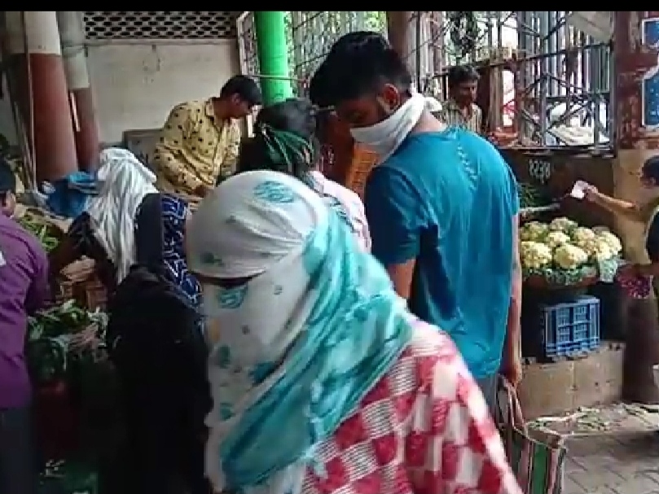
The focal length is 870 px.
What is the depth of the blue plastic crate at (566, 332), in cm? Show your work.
Opposite edges: (570, 301), (570, 358)
True size ~ 26.1 cm
Apparent size = 358 - 301 = 57 px
Depth = focal length * true size / apparent size = 870 * 26.1 / 57 = 398.4 cm
